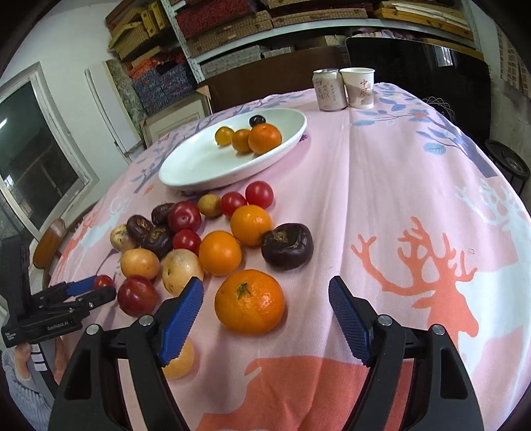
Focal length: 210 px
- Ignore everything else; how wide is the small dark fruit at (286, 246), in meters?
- That'd be about 0.040 m.
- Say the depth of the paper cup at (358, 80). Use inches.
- 11.3 in, roughly.
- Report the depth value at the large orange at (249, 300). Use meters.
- 0.110 m.
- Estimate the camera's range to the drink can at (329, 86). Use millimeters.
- It's roughly 322 mm from the lens.
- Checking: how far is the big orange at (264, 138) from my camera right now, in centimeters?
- The big orange at (264, 138) sits about 25.5 cm away.
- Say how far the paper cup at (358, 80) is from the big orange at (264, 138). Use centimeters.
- Somewhere around 24.3 cm.
